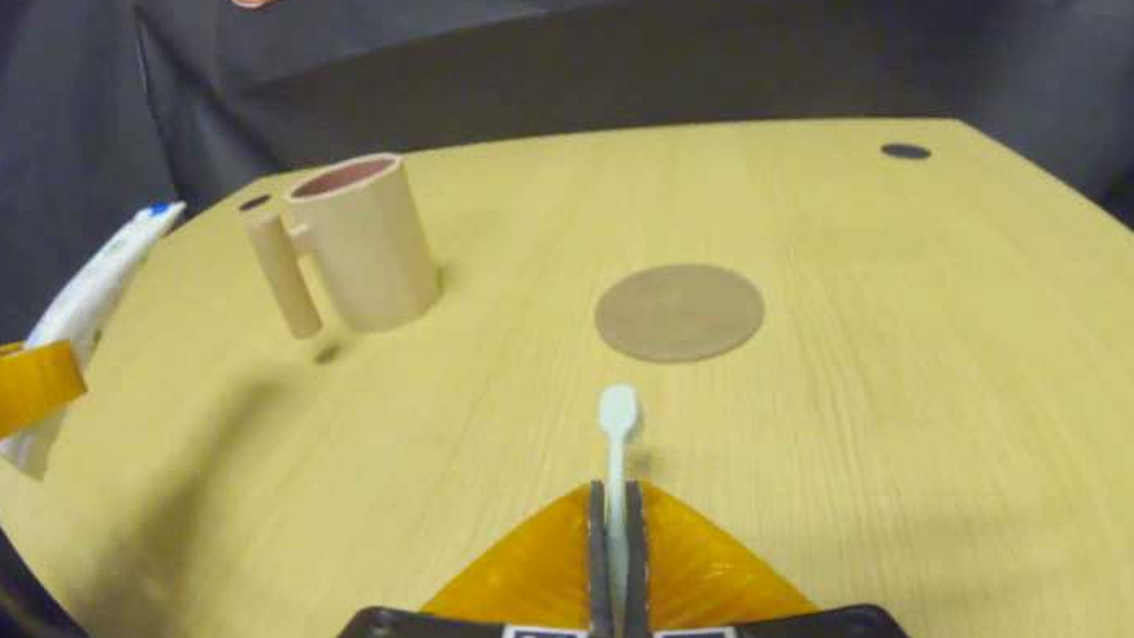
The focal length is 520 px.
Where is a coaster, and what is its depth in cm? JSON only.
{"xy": [680, 311], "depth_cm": 27.5}
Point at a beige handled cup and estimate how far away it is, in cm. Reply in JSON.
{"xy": [365, 241], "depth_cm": 25.8}
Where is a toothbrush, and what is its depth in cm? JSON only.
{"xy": [617, 445], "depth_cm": 15.3}
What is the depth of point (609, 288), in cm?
30.5
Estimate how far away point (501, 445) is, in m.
0.201
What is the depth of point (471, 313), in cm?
29.8
